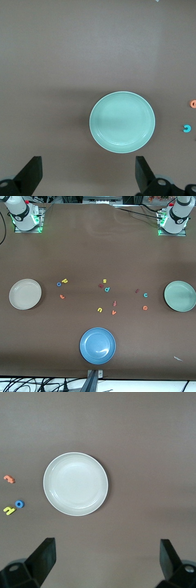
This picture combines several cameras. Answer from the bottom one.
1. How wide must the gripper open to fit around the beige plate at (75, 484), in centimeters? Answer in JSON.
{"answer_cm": 20.0}
